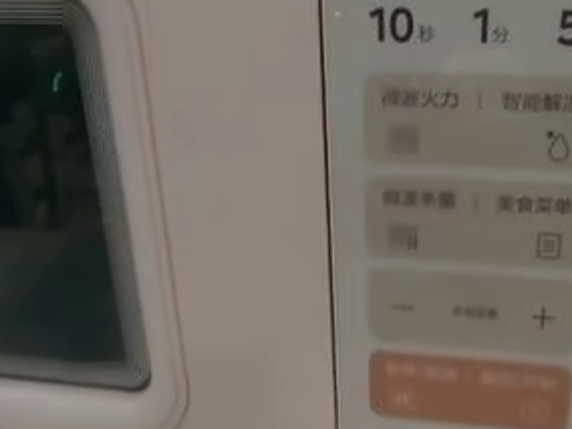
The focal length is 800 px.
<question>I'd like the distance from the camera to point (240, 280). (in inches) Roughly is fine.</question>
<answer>9 inches.</answer>
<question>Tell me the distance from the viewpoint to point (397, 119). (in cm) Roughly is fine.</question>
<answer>20 centimeters.</answer>
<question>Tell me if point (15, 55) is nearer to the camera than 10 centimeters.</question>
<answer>No.</answer>
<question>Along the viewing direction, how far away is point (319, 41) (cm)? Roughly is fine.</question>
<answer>20 centimeters.</answer>
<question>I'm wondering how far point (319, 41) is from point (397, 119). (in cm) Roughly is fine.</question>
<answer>3 centimeters.</answer>
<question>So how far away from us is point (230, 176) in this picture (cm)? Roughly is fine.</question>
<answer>22 centimeters.</answer>
